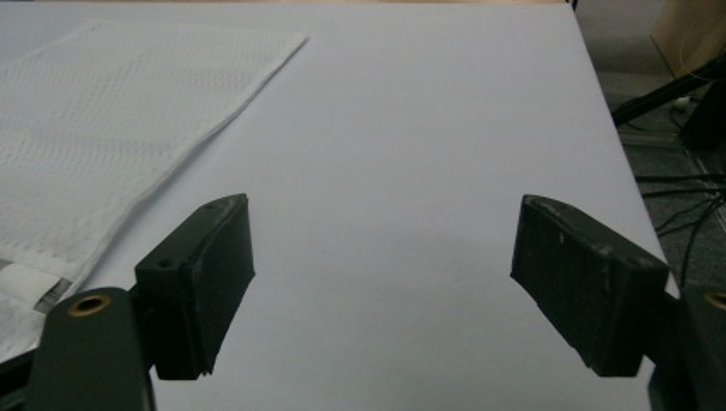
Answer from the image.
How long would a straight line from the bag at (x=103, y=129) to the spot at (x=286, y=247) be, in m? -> About 0.199 metres.
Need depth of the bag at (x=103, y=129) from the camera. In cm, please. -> Around 27.7 centimetres.
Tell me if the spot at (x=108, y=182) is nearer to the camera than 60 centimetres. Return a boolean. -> true
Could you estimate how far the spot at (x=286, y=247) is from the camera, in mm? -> Roughly 183 millimetres from the viewpoint.
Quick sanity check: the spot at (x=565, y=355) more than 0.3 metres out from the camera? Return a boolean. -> false
